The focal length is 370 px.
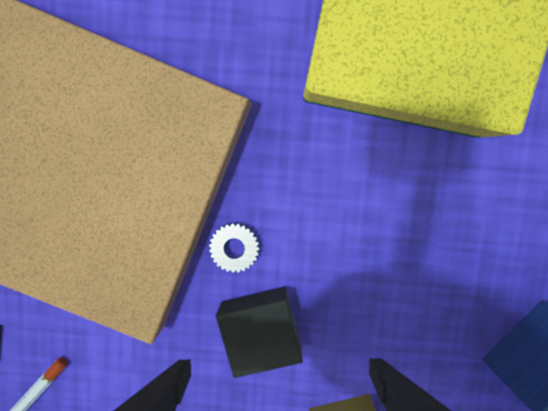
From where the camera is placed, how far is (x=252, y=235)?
20.4 centimetres

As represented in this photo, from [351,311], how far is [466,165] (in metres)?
0.104

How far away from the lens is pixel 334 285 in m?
0.216

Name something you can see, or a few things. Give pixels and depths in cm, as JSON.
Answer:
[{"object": "block", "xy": [259, 332], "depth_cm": 19.9}, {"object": "gear", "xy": [227, 256], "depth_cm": 20.7}, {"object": "box", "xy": [94, 166], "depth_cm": 18.8}, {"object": "sponge", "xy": [433, 55], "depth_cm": 16.3}]

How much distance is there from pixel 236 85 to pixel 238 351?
0.470 ft

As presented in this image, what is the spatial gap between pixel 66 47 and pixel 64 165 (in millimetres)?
57

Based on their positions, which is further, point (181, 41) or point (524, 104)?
point (181, 41)

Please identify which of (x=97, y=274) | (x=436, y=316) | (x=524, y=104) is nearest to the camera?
(x=524, y=104)

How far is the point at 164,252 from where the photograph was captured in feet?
0.634

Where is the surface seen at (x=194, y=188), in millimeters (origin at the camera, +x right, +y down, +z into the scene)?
(-40, -8, 188)

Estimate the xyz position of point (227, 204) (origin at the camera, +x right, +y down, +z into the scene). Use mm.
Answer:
(-26, 0, 211)

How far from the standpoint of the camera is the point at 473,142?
0.203m

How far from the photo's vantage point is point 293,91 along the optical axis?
0.202 m

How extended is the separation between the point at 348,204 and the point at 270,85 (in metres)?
0.077

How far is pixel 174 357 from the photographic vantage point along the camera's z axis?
0.225m

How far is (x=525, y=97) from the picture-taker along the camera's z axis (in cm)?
16.4

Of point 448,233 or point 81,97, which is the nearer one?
point 81,97

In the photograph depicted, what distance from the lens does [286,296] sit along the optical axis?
201 millimetres
